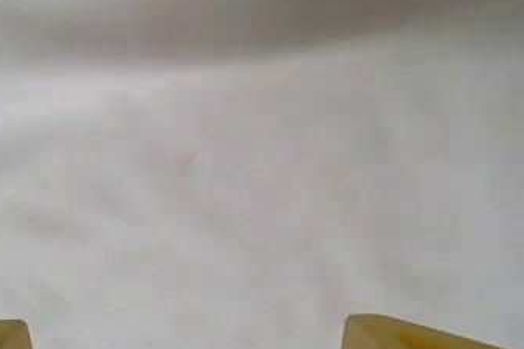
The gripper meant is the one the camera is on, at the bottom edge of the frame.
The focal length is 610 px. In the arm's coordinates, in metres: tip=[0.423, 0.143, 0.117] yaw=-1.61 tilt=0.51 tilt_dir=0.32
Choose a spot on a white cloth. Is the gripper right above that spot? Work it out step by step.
White cloth: at (244, 145)
Spot straight below the gripper: (246, 235)
Gap right in the picture ≈ 0.000 m
Gap up in the picture ≈ 0.029 m
Picture right, in the arm's axes = (cos(yaw), sin(yaw)) = (cos(-1.61), sin(-1.61)) = (-0.039, -0.999)
Picture up, in the arm's axes = (-sin(yaw), cos(yaw)) = (0.999, -0.039)
Move = gap right · picture right + gap up · picture up = 0.000 · (-0.039, -0.999) + 0.029 · (0.999, -0.039) = (0.029, -0.001) m
New position = tip + move = (0.423, 0.143) + (0.029, -0.001) = (0.452, 0.142) m
Distance to move = √(0.029² + (-0.001)²) = 0.029 m
Lined up (within 0.02 m)? 0.029 ≥ 0.02, so no
